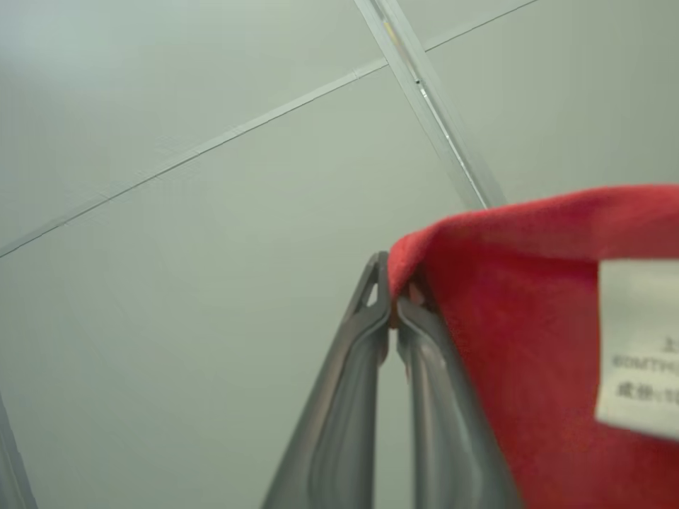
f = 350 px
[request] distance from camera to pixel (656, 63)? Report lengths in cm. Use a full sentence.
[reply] The depth of pixel (656, 63) is 53.9 cm.
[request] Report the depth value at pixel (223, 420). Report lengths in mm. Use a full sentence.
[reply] Pixel (223, 420) sits 534 mm from the camera.
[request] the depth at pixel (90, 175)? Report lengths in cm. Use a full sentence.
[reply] Pixel (90, 175) lies at roughly 57.6 cm from the camera.
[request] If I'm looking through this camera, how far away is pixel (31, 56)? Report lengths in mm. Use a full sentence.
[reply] The distance between the lens and pixel (31, 56) is 596 mm.
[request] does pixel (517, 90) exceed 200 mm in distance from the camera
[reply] yes
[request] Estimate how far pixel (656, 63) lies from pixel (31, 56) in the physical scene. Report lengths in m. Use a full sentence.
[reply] The Euclidean distance from pixel (31, 56) to pixel (656, 63) measures 1.088 m.
